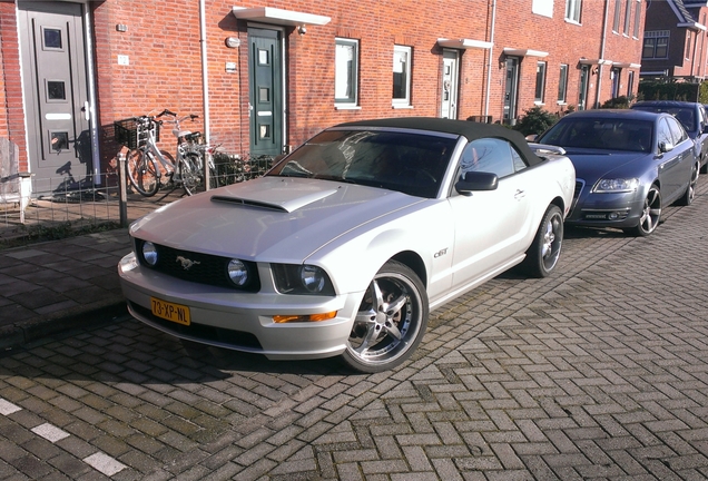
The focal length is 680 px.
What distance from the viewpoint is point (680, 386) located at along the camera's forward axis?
4.44m

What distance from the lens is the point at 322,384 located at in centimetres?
440

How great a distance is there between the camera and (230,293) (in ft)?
13.6

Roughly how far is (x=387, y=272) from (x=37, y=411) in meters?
2.28

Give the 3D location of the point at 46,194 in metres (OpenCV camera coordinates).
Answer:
(-4.40, -0.66, 9.66)

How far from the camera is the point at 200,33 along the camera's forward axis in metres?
11.1

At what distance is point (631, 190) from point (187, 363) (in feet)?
21.2

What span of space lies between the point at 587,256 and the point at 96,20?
7.59 metres

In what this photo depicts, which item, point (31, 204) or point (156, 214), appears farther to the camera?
point (31, 204)

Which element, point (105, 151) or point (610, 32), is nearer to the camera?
point (105, 151)

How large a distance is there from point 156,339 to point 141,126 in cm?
583

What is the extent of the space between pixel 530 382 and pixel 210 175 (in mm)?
6875

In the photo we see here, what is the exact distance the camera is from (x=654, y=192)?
9.37 meters

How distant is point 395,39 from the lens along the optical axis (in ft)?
52.7

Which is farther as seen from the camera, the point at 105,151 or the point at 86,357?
the point at 105,151

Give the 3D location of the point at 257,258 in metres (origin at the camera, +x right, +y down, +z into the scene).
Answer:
(-0.57, 0.11, 4.02)

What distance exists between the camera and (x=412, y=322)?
475cm

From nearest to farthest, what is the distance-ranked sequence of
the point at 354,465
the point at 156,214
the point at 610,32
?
the point at 354,465 → the point at 156,214 → the point at 610,32

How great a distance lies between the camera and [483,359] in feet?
15.9

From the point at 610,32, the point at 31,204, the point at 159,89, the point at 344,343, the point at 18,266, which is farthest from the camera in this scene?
the point at 610,32

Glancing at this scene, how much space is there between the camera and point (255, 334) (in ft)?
13.3

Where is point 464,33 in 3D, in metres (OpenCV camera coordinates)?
(3.08, -5.74, 18.80)

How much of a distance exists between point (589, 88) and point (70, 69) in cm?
2432
